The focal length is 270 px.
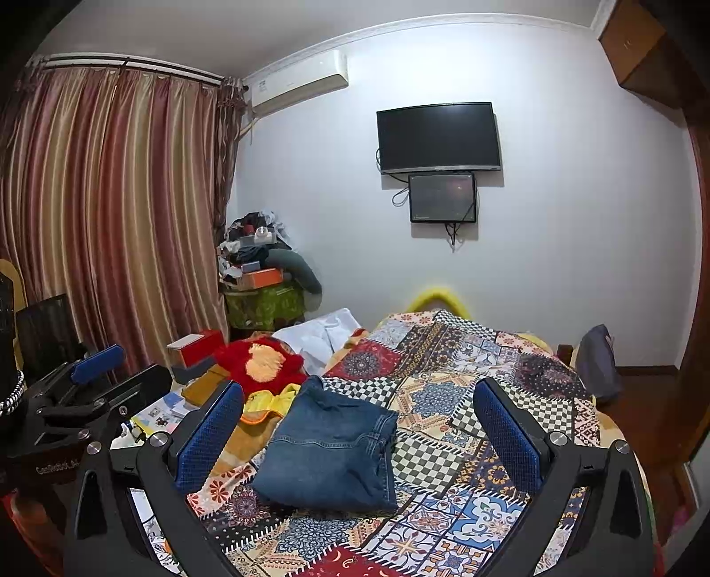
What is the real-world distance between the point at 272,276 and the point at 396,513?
1.646 m

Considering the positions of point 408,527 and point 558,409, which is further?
point 558,409

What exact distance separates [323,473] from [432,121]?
5.798 feet

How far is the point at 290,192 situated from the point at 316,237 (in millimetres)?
431

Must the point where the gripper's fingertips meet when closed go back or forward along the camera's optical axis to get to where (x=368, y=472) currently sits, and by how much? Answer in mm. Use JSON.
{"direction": "forward", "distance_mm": 212}

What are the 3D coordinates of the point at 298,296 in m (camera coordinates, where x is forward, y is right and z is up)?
(2.048, -0.449, 0.025)

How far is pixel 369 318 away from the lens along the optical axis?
197.5cm

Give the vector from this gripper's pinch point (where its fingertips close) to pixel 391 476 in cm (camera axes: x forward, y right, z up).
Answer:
(24.2, 5.4, -24.9)

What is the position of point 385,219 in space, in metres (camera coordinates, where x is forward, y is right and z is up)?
(1.737, 0.185, 0.527)

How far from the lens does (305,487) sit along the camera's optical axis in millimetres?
338

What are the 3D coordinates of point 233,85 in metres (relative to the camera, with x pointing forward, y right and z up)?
(1.704, -1.119, 1.940)

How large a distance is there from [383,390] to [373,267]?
4.215 feet

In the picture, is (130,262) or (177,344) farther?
(130,262)

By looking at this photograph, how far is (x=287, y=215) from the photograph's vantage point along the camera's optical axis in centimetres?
203.7

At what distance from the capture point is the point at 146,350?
130.6 cm

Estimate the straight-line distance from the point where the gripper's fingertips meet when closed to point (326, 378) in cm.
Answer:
63.4

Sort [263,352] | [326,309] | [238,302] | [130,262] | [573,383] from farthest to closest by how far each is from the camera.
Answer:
1. [326,309]
2. [238,302]
3. [130,262]
4. [263,352]
5. [573,383]

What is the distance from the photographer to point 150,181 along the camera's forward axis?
4.386ft

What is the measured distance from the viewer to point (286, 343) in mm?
995

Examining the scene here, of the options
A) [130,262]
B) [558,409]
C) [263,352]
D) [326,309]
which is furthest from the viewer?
[326,309]

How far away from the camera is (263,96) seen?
1.704m

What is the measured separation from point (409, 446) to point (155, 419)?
0.871 metres

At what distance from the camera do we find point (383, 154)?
1554mm

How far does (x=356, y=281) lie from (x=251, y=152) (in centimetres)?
151.7

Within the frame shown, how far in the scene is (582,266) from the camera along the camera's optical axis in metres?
1.249

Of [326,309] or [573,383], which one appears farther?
[326,309]

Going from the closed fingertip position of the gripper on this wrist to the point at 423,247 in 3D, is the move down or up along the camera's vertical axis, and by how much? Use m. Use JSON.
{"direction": "up", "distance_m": 0.371}
